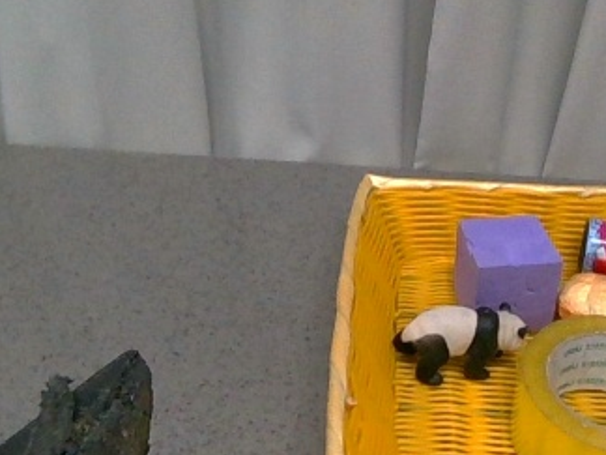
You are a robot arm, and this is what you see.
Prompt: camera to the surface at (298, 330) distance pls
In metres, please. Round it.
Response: Around 0.53 metres

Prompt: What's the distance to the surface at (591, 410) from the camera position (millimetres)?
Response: Around 451 millimetres

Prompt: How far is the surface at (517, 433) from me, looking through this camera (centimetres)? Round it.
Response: Around 42 centimetres

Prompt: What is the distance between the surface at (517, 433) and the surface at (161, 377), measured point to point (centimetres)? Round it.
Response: Around 23 centimetres

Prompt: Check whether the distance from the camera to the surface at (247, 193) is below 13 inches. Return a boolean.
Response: False

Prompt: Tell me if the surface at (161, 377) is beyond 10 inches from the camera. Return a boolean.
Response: True

